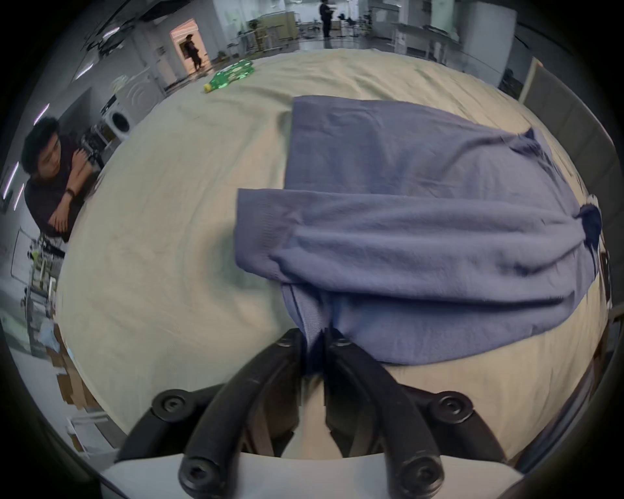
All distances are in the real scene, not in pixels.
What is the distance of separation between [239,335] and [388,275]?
0.102m

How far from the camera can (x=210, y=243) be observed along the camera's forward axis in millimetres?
137

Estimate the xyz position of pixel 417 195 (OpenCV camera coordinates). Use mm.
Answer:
(83, -43, 128)

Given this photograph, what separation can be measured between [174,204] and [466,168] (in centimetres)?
31.6

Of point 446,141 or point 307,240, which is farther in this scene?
point 446,141

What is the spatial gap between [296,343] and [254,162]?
0.164m

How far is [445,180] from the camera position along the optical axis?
0.132m

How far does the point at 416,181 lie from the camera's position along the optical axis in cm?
13.3

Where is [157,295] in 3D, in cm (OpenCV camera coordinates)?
(-14.0, 4.1, 12.6)

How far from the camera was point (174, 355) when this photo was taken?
0.347 feet

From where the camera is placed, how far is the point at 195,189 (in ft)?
0.542

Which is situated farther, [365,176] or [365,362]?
[365,176]

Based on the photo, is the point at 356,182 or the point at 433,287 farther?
the point at 356,182

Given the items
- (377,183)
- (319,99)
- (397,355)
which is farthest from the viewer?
(319,99)

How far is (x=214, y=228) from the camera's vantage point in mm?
142

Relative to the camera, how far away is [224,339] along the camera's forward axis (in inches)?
4.28

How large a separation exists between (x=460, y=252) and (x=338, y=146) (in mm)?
139

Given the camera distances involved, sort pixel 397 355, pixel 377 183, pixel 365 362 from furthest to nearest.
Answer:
pixel 377 183, pixel 397 355, pixel 365 362

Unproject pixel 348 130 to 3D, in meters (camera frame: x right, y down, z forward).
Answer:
(0.038, -0.125, 0.165)

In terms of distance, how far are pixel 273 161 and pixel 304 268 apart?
11.3 cm

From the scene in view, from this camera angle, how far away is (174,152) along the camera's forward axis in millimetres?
212

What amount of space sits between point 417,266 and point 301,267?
0.235 ft

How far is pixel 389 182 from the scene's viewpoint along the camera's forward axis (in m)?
0.135
